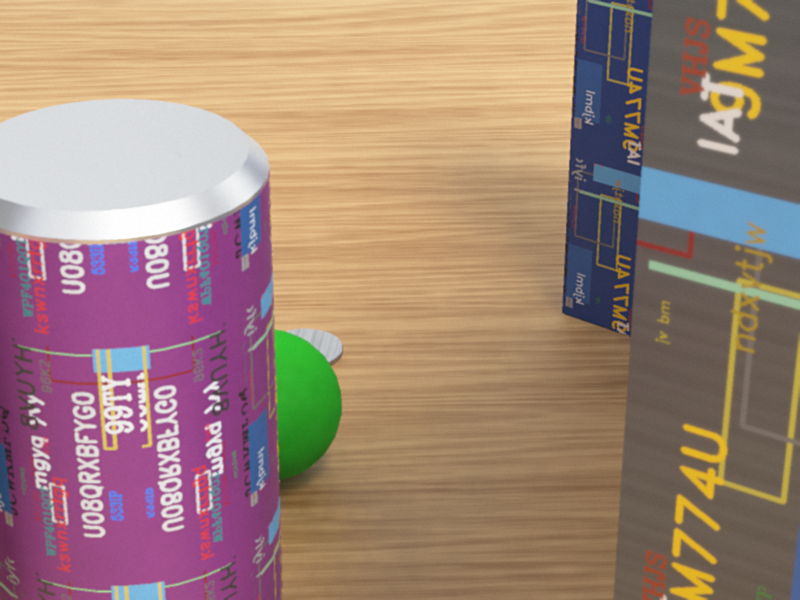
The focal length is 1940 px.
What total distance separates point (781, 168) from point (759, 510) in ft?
0.193

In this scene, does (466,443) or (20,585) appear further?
(466,443)

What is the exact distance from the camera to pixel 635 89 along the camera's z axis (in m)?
0.548

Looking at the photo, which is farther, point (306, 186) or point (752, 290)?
point (306, 186)

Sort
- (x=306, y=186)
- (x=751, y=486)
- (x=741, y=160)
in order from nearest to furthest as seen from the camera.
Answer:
1. (x=741, y=160)
2. (x=751, y=486)
3. (x=306, y=186)

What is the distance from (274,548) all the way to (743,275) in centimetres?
17.4

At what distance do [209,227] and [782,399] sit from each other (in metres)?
0.130

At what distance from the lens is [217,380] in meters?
0.396

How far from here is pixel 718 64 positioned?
281mm

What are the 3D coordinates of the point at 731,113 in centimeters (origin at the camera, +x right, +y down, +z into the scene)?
(4.8, -2.7, 28.3)

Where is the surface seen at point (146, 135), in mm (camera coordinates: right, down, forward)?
(-53, -34, 406)

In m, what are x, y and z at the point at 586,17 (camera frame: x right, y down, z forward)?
(0.053, -0.080, 0.549)

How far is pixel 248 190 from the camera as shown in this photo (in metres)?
0.389

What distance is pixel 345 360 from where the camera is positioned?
0.570 m

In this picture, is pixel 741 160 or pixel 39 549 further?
pixel 39 549

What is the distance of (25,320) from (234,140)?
5.8cm

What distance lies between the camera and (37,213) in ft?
1.227

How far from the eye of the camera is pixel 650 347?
0.308m

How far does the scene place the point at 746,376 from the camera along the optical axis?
0.300m

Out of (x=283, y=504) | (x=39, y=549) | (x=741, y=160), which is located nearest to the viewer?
(x=741, y=160)

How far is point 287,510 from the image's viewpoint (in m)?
0.500

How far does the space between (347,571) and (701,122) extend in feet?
0.719
